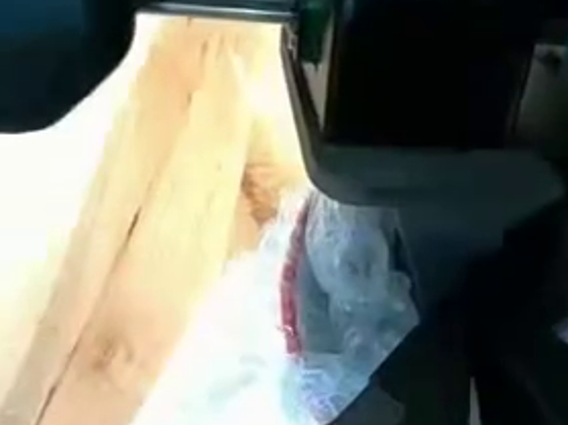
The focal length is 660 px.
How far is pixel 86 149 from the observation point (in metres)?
0.276

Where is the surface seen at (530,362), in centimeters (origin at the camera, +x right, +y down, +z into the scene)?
(2.9, 1.8, 7.5)

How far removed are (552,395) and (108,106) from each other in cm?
24.9

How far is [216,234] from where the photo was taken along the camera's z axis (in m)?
0.254

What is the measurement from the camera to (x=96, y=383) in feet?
0.756

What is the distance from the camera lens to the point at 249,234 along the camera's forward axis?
0.253 m

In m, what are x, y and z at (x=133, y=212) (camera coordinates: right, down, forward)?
(-0.054, 0.000, 0.262)

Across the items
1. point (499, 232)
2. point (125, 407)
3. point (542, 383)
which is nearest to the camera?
point (542, 383)

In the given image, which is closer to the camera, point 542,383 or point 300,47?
point 542,383

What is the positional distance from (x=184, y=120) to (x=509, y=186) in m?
0.201

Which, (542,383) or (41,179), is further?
(41,179)

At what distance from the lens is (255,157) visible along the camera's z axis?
271mm

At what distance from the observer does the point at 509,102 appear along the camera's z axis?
93 millimetres

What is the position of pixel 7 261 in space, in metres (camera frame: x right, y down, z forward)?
(-0.095, 0.017, 0.255)

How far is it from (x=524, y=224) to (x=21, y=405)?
18.7 cm

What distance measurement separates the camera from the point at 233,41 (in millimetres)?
300

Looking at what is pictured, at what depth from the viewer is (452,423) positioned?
6.3cm

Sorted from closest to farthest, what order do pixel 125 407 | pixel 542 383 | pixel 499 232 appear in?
pixel 542 383 → pixel 499 232 → pixel 125 407

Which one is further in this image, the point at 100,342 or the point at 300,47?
the point at 100,342

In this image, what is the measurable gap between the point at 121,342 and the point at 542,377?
187 mm

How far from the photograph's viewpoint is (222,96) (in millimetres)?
287

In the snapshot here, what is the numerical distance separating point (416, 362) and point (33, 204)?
0.713 feet
